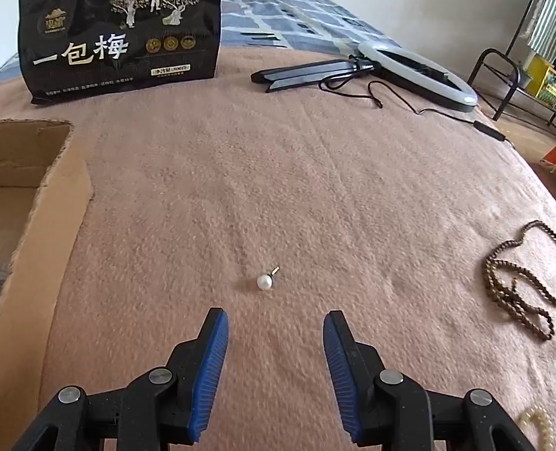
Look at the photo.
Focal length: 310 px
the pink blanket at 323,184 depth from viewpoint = 0.245 m.
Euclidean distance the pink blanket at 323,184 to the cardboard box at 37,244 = 0.203 m.
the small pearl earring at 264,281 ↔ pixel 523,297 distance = 0.234 m.
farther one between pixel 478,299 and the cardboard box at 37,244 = Pixel 478,299.
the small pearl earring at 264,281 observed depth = 0.178 m.
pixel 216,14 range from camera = 0.282 m.
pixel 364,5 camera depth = 1.286 m.
